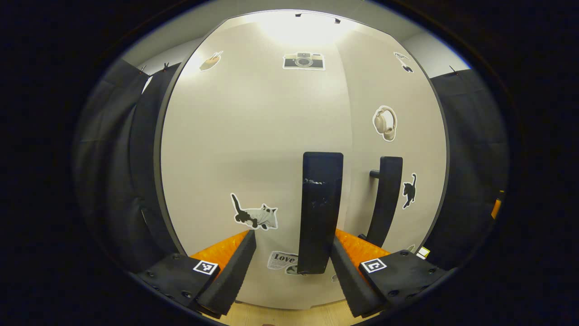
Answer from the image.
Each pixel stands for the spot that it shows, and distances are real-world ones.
- Euclidean distance the spot at column 177, row 159 to the spot at column 363, row 82: 28.6 cm
- the spot at column 240, row 109 distance to camera: 14.6 cm
- sensor-to-spot at column 195, row 240 distance: 16.1 cm
- viewer distance to the spot at column 363, row 82: 15.4 cm
- sensor-to-spot at column 218, row 174 distance: 15.2 cm
